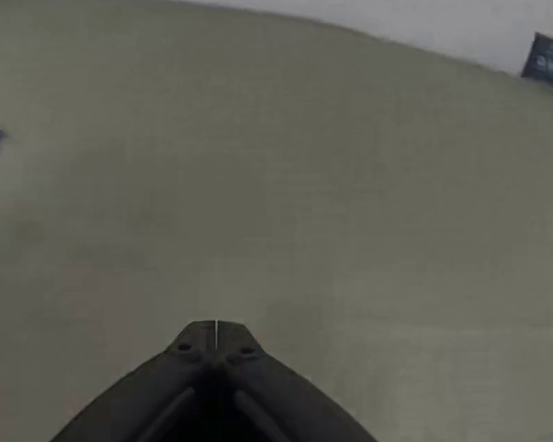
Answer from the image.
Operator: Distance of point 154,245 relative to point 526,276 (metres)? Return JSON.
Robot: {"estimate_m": 0.37}
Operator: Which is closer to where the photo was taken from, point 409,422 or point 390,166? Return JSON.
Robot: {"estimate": "point 409,422"}
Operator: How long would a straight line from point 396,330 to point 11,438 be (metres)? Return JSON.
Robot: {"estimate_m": 0.29}
